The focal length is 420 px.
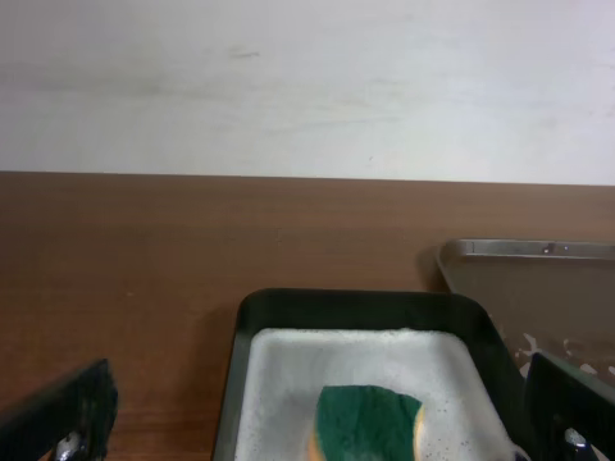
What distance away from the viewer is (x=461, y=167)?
64.1 cm

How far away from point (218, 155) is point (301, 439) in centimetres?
44.6

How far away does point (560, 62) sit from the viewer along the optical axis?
22.48 inches

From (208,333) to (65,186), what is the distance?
359 millimetres

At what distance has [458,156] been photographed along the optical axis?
0.63 m

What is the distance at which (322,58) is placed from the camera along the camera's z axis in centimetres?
55.4

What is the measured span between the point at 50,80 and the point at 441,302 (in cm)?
55.4

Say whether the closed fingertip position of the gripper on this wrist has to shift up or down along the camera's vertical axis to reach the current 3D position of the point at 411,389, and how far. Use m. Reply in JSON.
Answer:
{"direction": "down", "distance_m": 0.079}

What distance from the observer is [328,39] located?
0.54m

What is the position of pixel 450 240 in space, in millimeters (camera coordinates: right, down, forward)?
(170, 12, 489)

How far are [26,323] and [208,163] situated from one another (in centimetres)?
33.6

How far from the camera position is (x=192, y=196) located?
555mm

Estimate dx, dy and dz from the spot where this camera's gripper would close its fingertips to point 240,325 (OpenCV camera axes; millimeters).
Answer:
(-53, 38, 220)

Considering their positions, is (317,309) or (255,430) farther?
(317,309)

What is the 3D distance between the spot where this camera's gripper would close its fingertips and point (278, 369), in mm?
220

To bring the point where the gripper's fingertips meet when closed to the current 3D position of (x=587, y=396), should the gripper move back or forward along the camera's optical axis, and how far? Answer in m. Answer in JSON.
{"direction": "back", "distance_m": 0.023}

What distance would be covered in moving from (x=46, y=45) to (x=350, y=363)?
535 millimetres

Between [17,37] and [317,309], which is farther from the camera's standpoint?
[17,37]

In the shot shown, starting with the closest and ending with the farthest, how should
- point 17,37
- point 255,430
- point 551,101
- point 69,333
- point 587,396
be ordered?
point 587,396 < point 255,430 < point 69,333 < point 17,37 < point 551,101

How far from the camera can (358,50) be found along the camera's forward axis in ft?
1.81

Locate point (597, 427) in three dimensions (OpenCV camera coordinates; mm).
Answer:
(50, 34, 69)

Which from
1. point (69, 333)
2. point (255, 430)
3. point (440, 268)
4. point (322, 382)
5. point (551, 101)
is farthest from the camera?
point (551, 101)

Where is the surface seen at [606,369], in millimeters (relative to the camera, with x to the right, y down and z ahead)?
(236, 110, 315)

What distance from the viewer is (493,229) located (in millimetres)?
514

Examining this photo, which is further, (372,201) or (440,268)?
(372,201)

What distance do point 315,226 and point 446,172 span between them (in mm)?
267

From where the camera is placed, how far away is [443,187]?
626mm
